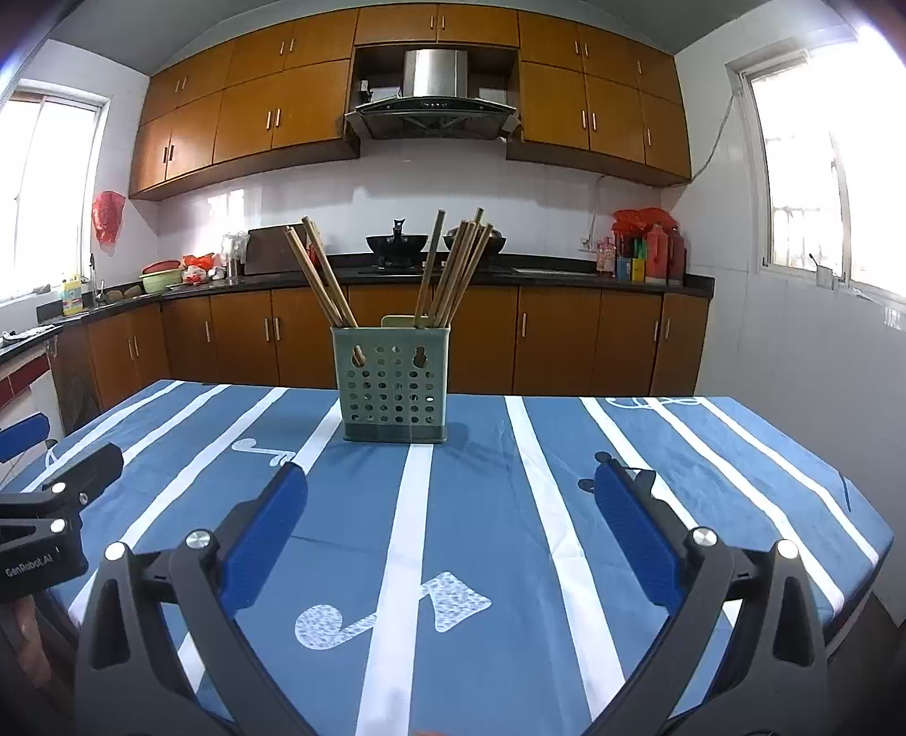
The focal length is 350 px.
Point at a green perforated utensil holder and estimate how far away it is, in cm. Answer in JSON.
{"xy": [394, 397], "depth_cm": 40.5}
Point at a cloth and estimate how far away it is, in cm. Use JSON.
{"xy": [445, 589], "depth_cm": 21.8}
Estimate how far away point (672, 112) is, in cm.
139.5
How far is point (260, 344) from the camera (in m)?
1.52
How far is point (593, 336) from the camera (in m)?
1.61
